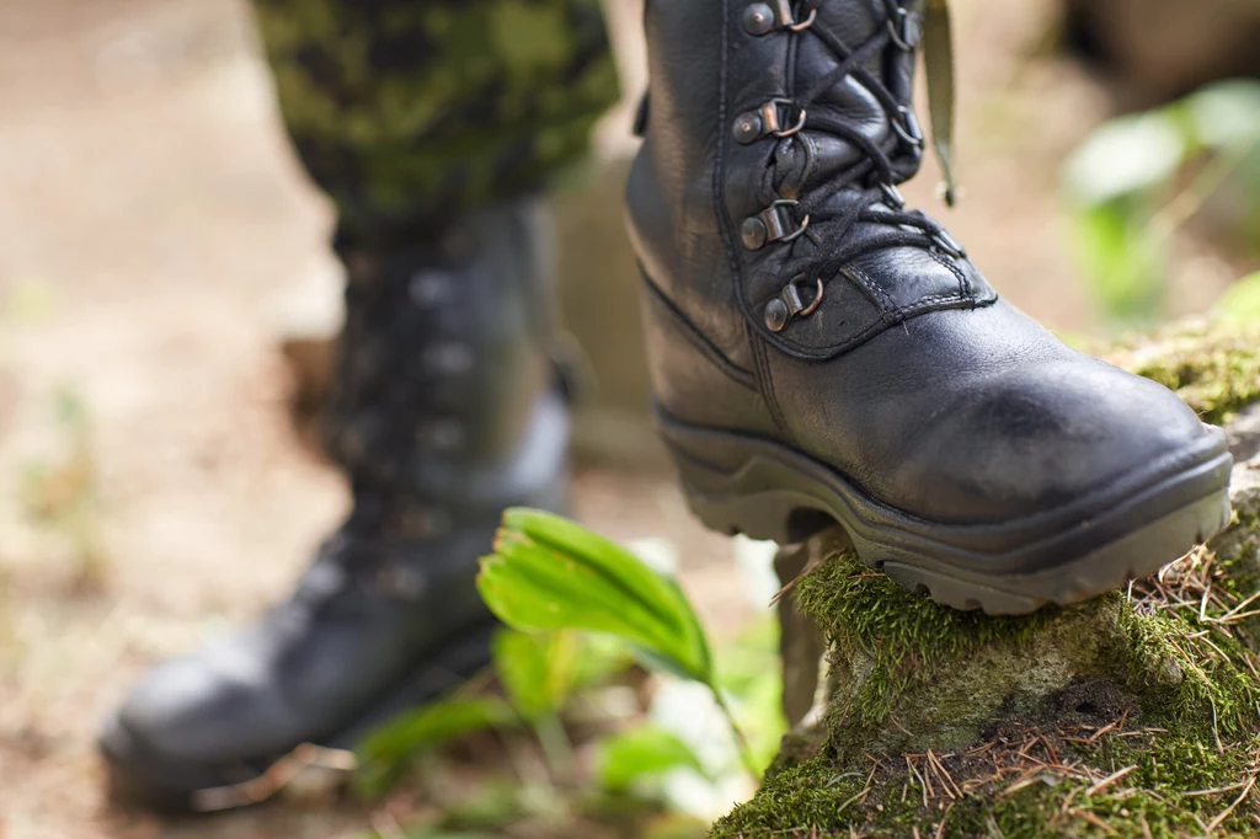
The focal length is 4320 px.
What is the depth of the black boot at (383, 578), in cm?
205.8
